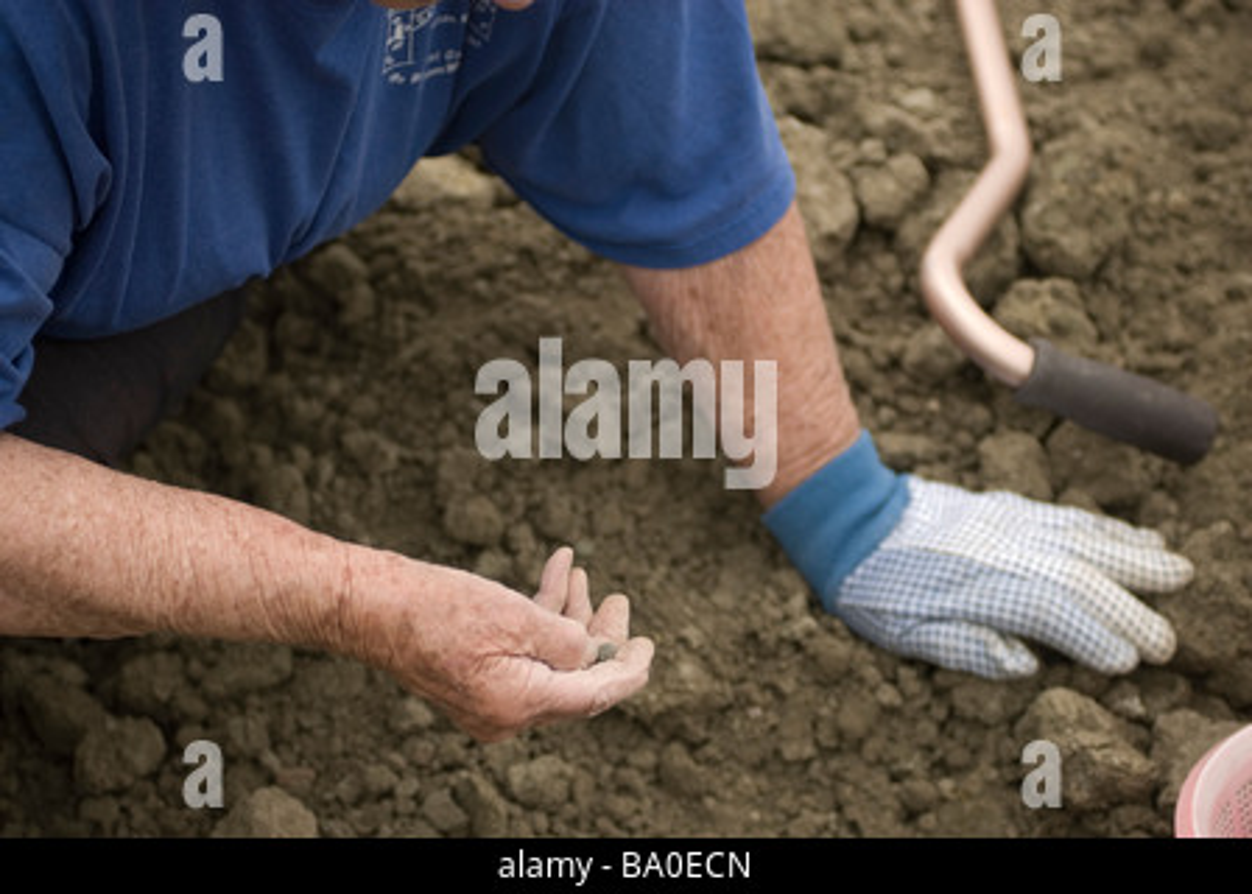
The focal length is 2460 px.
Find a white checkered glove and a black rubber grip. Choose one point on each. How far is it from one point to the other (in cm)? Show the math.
White checkered glove: at (973, 571), depth ≈ 129.7 cm
Black rubber grip: at (1119, 403), depth ≈ 132.7 cm
Difference across the image ≈ 12.1 cm
Depth difference = 132.7 - 129.7 = 3.0 cm
Distance = √(difference across the image² + depth difference²) = √(12.1² + 3.0²) = 12.5 cm
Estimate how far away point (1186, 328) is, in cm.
142.4
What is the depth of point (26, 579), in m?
1.052
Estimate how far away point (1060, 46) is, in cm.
152.4
